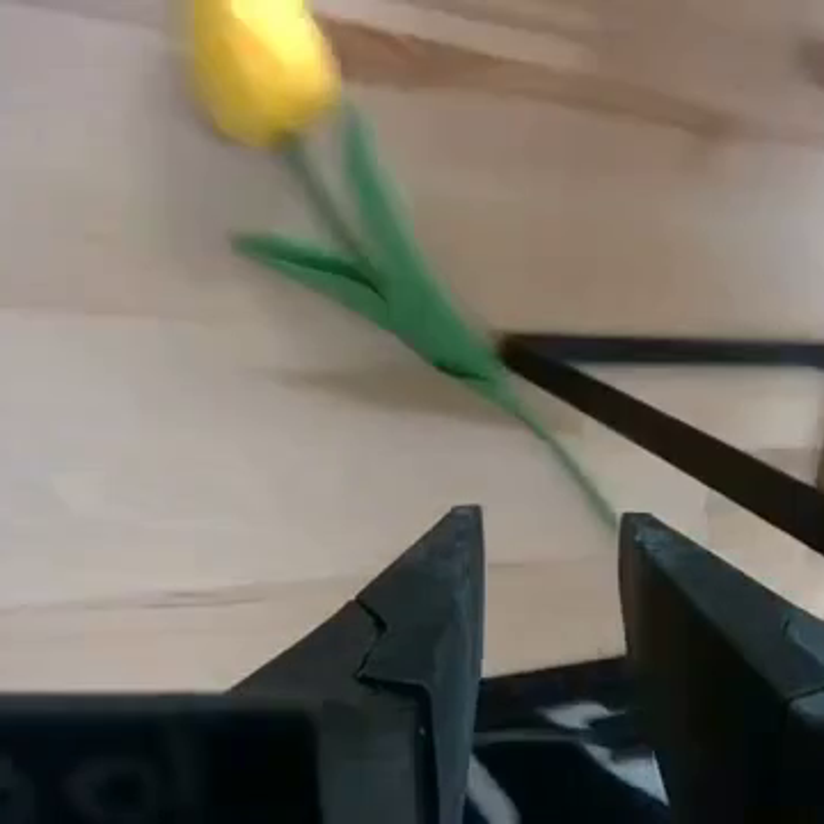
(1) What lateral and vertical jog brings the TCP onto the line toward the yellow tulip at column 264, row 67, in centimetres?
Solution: 6.7 to the left, then 7.4 up
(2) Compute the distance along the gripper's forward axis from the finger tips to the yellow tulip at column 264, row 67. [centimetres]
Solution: 10.3
